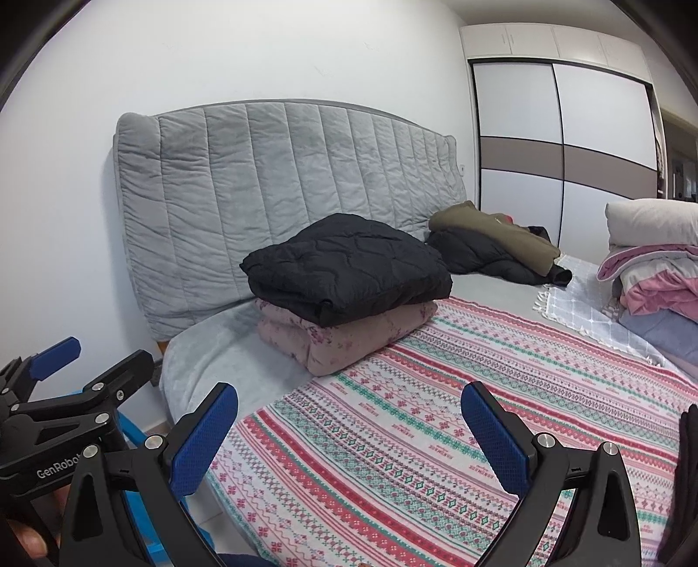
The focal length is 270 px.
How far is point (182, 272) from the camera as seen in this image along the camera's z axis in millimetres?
580

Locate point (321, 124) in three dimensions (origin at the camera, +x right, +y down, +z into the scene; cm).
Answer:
(-9.8, -59.1, 75.4)

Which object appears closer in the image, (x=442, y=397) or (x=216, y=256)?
(x=442, y=397)

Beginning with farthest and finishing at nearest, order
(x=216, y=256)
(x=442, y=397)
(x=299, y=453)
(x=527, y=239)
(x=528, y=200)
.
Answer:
(x=528, y=200) > (x=527, y=239) > (x=216, y=256) > (x=442, y=397) > (x=299, y=453)

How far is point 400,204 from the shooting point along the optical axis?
1.104 meters

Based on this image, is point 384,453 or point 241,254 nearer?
point 384,453

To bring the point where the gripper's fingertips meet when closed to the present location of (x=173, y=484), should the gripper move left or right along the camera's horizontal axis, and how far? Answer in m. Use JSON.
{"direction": "left", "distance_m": 0.056}

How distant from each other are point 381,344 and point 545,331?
0.481 m

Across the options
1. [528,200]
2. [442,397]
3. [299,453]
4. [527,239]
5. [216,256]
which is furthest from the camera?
[528,200]

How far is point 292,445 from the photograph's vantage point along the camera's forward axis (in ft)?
1.200

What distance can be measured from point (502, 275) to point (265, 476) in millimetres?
998

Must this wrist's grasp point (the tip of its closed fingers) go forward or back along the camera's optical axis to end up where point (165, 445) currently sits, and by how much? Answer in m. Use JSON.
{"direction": "back", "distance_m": 0.063}

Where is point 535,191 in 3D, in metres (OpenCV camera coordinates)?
(1.618, -0.985, 1.826)

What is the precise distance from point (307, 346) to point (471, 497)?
1.248ft

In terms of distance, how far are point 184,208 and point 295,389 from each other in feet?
1.661

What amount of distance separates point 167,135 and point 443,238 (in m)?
1.059

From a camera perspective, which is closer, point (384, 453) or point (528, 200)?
point (384, 453)

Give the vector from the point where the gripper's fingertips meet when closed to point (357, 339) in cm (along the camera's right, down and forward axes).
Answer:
(1.3, 3.2, 38.9)

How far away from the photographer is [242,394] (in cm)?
46.1

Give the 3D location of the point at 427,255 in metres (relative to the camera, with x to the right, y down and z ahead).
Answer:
(0.175, -0.109, 0.594)

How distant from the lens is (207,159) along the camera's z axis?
556 millimetres

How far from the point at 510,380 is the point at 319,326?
15.70 inches

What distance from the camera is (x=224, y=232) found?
0.642 meters

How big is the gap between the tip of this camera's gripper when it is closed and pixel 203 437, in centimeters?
7.5

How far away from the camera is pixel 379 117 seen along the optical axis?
945 millimetres

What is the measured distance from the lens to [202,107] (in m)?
0.489

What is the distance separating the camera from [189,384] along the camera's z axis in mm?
480
